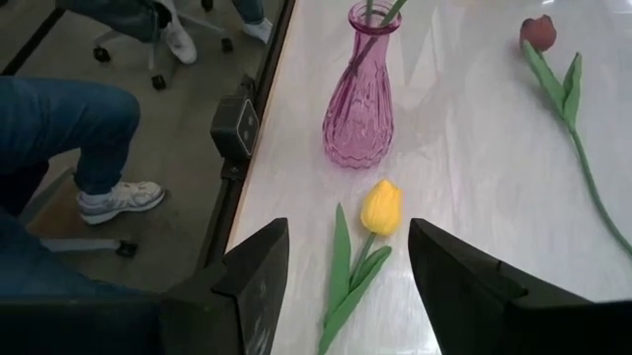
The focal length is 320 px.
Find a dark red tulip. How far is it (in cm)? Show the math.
Location: (538, 33)
Edge pixels: (522, 23), (555, 39)
Apparent span = √((555 − 522)² + (39 − 23)²) = 37 px
Real span ≈ 4.3 cm
Distance = focal length × real span ÷ apparent span = 320 × 4.3 ÷ 37 = 37.2 cm
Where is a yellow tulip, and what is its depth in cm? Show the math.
Location: (382, 208)
Edge pixels: (381, 179), (381, 236)
Apparent span = 236 − 179 = 57 px
Real span ≈ 4.9 cm
Distance = focal length × real span ÷ apparent span = 320 × 4.9 ÷ 57 = 27.5 cm
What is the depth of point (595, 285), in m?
0.262
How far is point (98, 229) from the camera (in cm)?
128.5
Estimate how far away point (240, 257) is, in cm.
7.4
